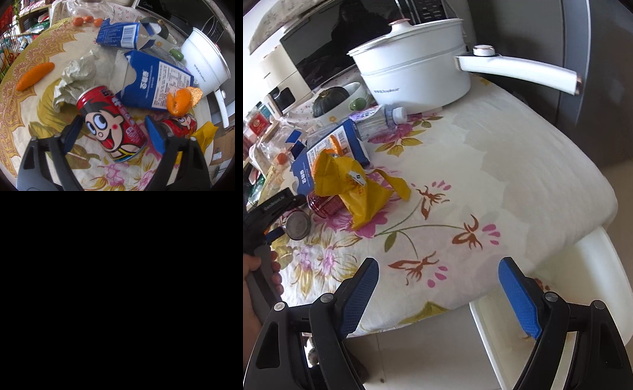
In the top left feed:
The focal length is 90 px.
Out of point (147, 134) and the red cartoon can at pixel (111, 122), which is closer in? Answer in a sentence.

I'd say the red cartoon can at pixel (111, 122).

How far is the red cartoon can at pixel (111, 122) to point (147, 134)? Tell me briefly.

Straight line: 8.9 centimeters.

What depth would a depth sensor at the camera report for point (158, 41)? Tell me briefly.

About 19.5 centimeters.

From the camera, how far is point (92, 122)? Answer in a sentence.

I'd estimate 8.6 centimeters.

